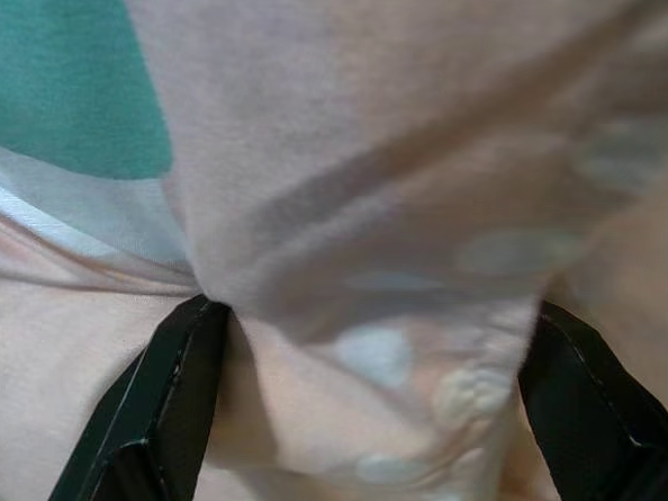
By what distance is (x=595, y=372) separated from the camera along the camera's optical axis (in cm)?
7.9

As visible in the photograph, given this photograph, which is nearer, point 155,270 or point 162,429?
point 162,429

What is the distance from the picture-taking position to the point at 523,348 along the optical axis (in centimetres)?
8.5

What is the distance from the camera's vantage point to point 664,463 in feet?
0.22

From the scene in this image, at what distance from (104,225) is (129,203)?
0.01m

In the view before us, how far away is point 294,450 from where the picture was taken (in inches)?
3.87

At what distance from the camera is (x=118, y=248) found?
0.10 m

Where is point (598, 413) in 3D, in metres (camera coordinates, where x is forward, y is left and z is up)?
(0.077, -0.044, -0.027)

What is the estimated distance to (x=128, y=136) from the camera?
0.07 meters

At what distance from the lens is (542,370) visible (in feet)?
0.28

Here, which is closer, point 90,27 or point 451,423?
point 90,27

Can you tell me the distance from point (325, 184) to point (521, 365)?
0.181ft

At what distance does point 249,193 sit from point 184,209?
19 millimetres

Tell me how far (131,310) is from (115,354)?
0.01 metres

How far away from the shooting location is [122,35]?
0.205 ft

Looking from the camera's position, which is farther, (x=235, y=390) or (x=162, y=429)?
(x=235, y=390)

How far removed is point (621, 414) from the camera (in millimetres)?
73

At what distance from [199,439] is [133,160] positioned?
0.05 metres

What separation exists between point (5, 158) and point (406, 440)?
0.09 meters

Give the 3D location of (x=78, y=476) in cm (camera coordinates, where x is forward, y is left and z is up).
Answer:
(6.3, 3.5, -3.1)

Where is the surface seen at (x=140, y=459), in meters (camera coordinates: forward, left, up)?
(0.068, 0.029, -0.031)
